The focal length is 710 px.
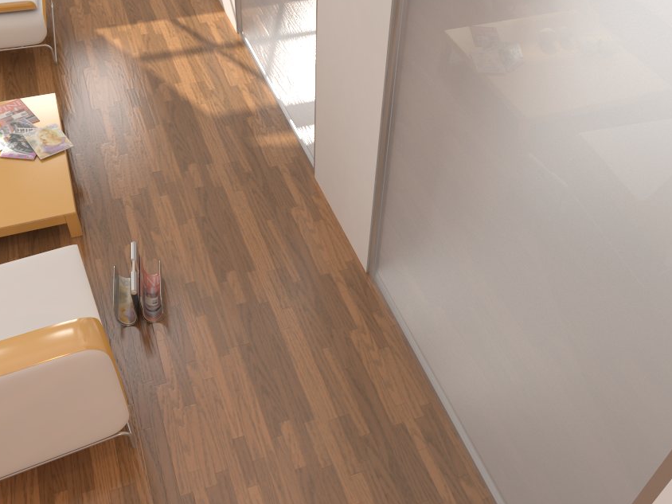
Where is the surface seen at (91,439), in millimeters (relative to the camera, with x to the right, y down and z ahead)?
(-807, 619, 2367)

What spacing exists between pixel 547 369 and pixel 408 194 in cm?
89

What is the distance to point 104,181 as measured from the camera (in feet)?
11.7

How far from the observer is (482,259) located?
83.9 inches

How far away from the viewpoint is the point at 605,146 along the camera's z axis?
4.84 feet

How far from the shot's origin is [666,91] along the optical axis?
4.20ft

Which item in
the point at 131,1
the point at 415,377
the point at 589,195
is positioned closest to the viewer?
the point at 589,195

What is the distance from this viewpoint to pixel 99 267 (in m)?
3.17

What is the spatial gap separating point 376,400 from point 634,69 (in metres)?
1.73

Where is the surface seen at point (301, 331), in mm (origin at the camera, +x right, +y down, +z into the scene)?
(-144, 331, 2957)

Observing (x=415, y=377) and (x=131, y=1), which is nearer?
(x=415, y=377)

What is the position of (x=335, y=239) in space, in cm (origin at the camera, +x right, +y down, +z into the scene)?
(0, -6, 334)

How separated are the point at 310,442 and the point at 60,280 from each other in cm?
110

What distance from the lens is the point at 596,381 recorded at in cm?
172

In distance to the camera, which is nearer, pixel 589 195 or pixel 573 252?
pixel 589 195

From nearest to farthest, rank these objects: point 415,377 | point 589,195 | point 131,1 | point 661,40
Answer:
point 661,40 < point 589,195 < point 415,377 < point 131,1

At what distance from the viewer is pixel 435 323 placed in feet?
8.55

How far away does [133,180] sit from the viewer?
358 centimetres

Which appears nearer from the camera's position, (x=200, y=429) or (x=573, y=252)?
(x=573, y=252)

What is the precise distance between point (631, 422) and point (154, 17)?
13.6 ft

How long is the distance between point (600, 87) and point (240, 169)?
96.6 inches

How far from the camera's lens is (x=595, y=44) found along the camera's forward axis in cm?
143

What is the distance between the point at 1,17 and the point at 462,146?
3.15m
